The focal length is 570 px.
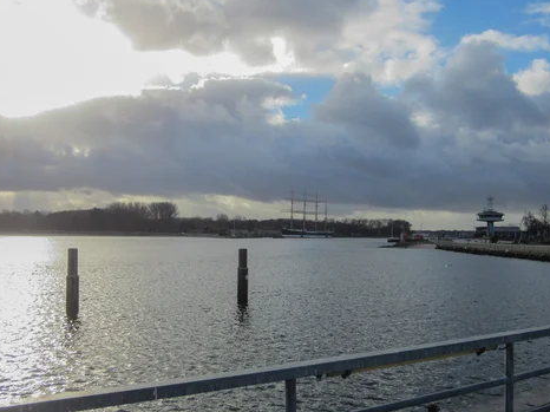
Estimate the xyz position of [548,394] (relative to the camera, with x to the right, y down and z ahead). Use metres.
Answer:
(4.52, 3.12, 9.22)

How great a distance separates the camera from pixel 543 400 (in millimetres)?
8718

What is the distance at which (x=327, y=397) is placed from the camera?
13.9 metres

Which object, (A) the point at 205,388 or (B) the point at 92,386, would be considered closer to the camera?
(A) the point at 205,388

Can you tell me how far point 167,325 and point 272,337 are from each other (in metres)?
6.04

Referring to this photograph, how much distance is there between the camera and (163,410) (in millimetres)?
13299

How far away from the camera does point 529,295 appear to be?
136 ft

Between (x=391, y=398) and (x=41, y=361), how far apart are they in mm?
12472

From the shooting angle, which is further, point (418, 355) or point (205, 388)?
point (418, 355)

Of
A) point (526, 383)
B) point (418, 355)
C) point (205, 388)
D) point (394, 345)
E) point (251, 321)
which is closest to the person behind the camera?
point (205, 388)

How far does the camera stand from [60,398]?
3.07m

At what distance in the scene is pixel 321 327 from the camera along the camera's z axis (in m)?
26.4

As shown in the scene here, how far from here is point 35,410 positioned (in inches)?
117

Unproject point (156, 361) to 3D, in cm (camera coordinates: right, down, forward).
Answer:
(-408, 537, 1952)

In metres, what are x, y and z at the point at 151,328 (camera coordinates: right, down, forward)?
(-5.74, 5.73, 26.44)

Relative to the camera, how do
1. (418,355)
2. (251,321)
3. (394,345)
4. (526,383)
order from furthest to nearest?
(251,321)
(394,345)
(526,383)
(418,355)

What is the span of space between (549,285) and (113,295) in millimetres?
37228

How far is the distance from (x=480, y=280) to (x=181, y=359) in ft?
143

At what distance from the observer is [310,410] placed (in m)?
13.0

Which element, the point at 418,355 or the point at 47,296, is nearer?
the point at 418,355

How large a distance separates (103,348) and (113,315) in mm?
9248

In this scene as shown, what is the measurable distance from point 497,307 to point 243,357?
20520mm

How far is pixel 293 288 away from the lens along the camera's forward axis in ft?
151
